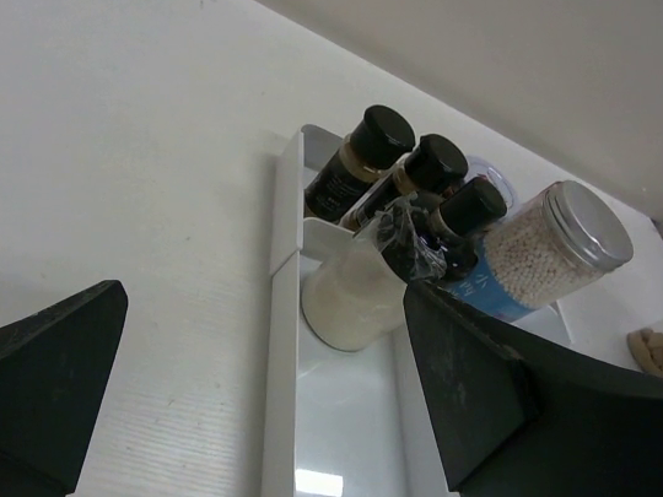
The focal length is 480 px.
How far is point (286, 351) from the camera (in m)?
0.279
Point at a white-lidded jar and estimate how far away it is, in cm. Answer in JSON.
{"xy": [564, 241], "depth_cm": 26.6}
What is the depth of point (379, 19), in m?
0.605
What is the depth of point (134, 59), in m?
0.402
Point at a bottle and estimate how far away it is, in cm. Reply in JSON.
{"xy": [383, 136], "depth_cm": 31.1}
